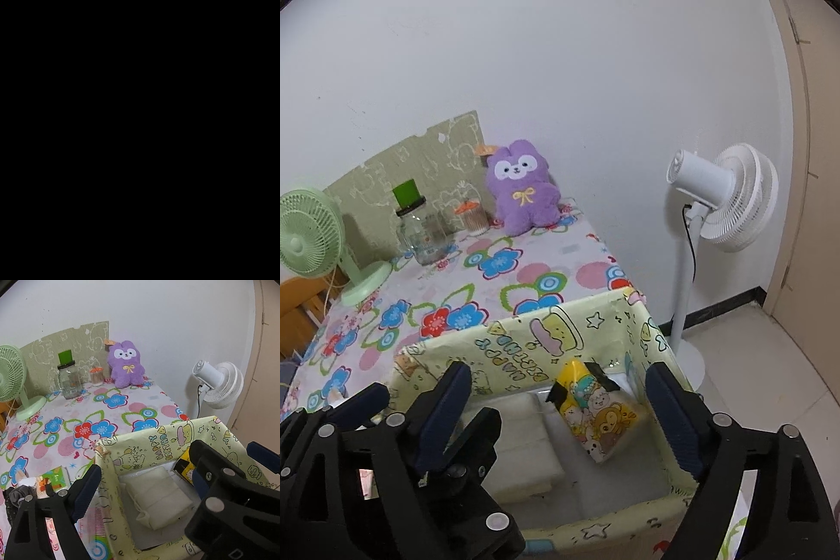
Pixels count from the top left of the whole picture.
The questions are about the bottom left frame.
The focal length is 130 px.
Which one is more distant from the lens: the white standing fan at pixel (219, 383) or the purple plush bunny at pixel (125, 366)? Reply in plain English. The white standing fan is the more distant one.
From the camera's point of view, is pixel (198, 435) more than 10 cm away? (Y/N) Y
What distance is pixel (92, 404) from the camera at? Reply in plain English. Depth: 42.5 cm.
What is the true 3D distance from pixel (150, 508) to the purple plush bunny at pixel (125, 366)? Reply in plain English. About 47.3 cm apart.
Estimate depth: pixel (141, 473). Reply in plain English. It's roughly 20.8 cm from the lens.
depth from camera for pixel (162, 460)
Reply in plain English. 21.3 cm, roughly.
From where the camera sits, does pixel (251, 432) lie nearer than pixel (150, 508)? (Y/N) N
